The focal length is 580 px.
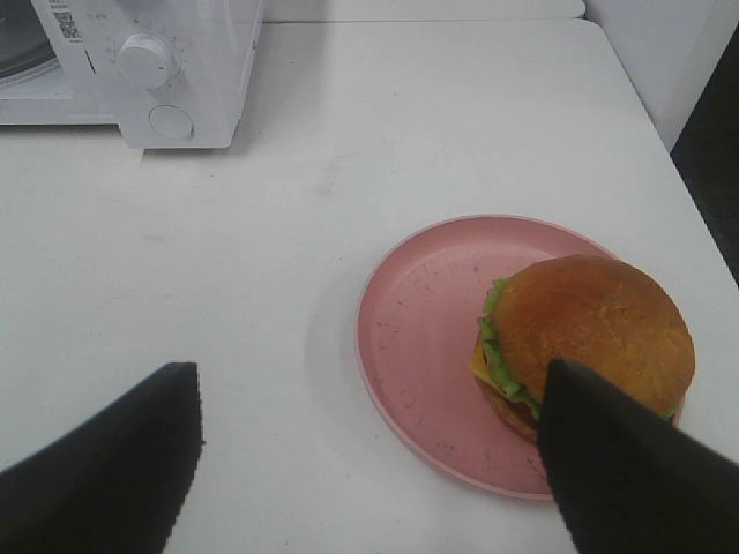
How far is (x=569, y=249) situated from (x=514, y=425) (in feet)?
0.50

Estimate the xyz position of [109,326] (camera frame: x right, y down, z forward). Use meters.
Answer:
(-0.186, 0.051, 0.416)

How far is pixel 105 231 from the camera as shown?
0.47 metres

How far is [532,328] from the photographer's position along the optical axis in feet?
1.03

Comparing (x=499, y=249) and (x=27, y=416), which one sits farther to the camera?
(x=499, y=249)

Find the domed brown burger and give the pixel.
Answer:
(583, 336)

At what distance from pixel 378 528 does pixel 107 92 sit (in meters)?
0.39

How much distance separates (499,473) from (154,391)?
281mm

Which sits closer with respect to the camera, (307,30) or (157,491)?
(157,491)

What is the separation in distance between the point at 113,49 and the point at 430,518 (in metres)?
0.40

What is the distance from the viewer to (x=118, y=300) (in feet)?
1.41

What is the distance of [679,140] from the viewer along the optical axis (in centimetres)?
60.3

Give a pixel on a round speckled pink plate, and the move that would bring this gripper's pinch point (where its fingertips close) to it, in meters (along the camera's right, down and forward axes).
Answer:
(423, 336), offset (0.037, 0.025, 0.277)

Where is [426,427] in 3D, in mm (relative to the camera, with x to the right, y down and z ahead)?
(35, 107, 356)

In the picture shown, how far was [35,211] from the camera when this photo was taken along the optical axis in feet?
1.61

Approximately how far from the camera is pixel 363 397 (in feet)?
1.24

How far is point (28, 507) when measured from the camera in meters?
0.07

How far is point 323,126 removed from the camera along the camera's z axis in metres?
0.56

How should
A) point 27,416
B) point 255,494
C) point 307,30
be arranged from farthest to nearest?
point 307,30, point 27,416, point 255,494
